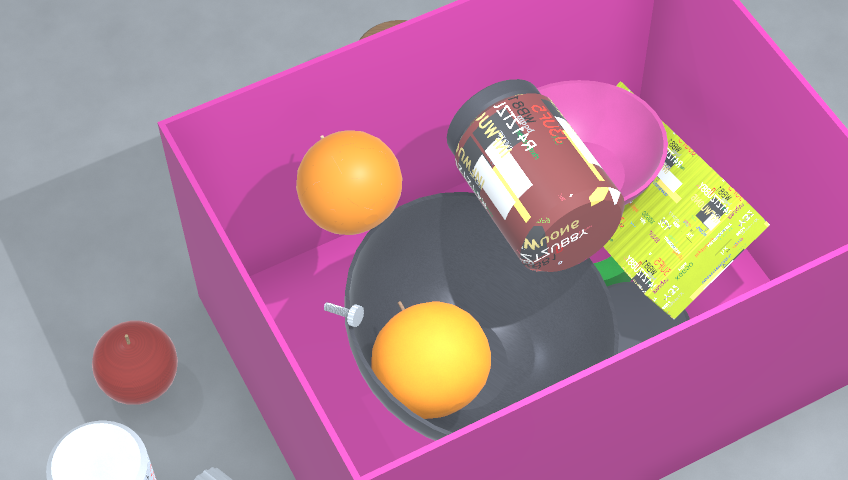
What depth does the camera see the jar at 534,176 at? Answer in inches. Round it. 43 in
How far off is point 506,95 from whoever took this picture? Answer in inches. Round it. 45 in
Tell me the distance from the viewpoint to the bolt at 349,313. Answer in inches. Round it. 43 in
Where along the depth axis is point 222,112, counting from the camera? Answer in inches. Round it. 45 in
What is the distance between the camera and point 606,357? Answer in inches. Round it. 46 in
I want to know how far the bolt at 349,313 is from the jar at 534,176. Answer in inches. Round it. 6 in
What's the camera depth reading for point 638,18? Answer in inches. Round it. 51 in
